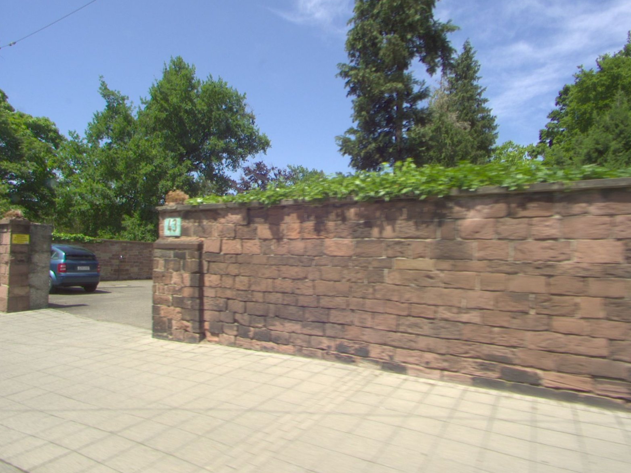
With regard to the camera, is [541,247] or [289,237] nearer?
[541,247]

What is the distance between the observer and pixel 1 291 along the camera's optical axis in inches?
335

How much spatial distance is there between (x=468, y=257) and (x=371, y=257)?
107cm

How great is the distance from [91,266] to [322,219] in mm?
10750

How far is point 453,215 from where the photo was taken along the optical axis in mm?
4314

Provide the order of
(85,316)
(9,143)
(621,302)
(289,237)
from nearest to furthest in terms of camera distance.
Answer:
(621,302), (289,237), (85,316), (9,143)

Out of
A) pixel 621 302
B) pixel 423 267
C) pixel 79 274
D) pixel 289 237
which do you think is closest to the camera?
pixel 621 302

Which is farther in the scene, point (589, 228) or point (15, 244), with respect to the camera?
point (15, 244)

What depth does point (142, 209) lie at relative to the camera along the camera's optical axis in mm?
28949

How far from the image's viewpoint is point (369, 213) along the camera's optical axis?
15.8ft

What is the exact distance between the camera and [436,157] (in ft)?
65.4

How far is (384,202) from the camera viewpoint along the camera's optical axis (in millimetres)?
4689

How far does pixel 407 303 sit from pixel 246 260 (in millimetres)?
2342

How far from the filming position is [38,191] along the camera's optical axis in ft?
93.6

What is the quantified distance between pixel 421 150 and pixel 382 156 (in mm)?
1023

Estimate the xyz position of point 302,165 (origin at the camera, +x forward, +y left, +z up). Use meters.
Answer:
(65.35, 2.17, 11.16)

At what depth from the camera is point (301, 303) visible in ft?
16.9

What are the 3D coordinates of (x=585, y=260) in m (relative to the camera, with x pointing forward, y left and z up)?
(3.74, -2.46, -0.21)

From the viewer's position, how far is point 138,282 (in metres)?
18.2

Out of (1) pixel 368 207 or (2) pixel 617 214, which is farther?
(1) pixel 368 207

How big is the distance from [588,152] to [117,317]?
1809 cm

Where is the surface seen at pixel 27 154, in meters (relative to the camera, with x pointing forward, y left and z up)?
(28.10, 21.02, 5.77)

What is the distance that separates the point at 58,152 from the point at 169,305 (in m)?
30.9
